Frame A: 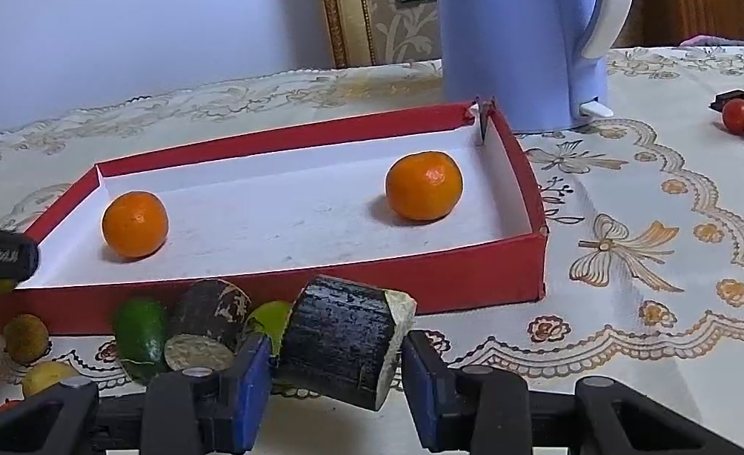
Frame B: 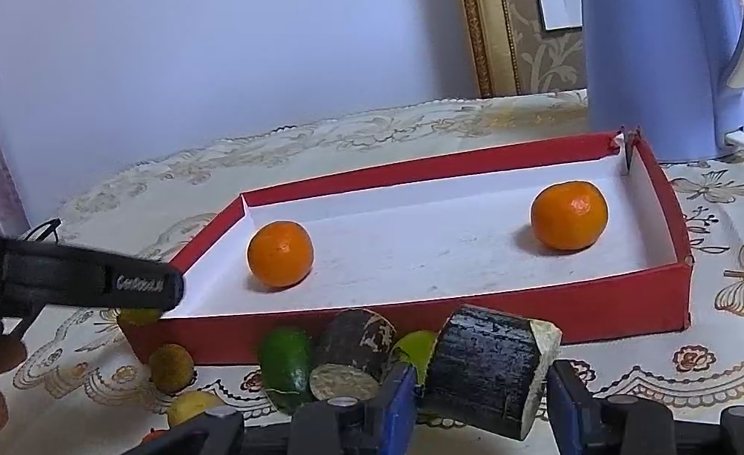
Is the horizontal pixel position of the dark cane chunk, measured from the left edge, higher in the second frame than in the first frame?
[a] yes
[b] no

a

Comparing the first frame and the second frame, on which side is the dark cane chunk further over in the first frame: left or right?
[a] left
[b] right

a

